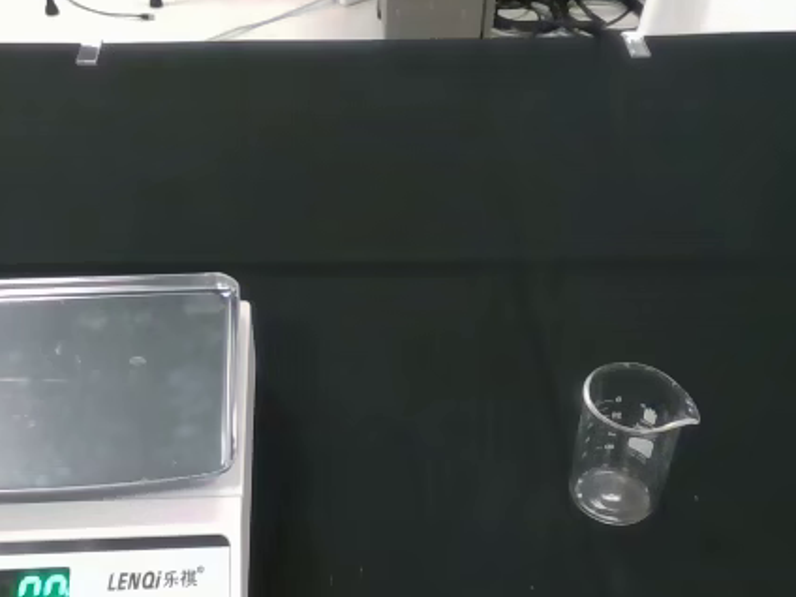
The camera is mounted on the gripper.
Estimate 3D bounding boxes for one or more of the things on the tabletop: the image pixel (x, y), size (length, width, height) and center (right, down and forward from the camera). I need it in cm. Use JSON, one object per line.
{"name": "clear glass beaker", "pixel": [633, 415], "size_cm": [5.7, 5.3, 8.1], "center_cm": [12.5, 8.1, 63.1]}

